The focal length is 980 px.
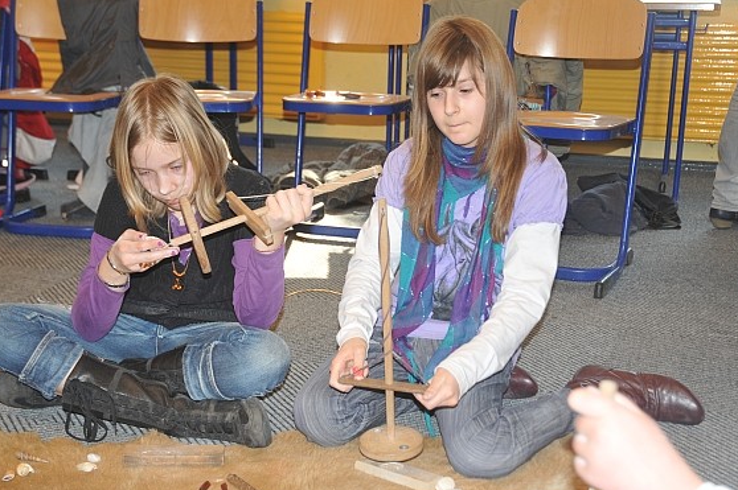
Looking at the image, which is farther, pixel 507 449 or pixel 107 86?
pixel 107 86

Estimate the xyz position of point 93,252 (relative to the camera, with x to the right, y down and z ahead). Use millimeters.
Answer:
(-422, 12, 1505)

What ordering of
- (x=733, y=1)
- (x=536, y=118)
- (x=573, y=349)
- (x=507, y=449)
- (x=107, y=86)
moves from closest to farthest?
(x=507, y=449)
(x=573, y=349)
(x=536, y=118)
(x=107, y=86)
(x=733, y=1)

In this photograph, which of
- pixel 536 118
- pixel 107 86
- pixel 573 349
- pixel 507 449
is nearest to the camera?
pixel 507 449

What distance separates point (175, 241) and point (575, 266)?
1.36 metres

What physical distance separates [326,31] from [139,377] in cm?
151

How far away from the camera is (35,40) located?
4.11 m

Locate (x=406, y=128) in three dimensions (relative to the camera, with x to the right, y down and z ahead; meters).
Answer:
(0.13, -0.39, 3.31)

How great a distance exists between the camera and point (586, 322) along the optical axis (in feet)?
6.53

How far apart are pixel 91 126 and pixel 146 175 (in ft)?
4.94

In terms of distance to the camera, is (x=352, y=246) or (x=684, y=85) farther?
(x=684, y=85)

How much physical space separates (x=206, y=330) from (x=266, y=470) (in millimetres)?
272

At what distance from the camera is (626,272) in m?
2.35

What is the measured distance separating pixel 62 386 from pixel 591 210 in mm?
1692

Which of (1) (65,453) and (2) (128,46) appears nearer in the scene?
(1) (65,453)

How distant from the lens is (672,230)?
2.77m

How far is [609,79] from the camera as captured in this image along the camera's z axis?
359 cm

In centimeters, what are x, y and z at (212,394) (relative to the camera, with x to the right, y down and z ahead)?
(-24, 22, 148)

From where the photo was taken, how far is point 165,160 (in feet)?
4.53

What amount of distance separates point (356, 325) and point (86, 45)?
1711 mm

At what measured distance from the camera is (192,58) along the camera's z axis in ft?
13.2

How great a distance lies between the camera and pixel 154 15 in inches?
111

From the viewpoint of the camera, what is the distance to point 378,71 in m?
3.90
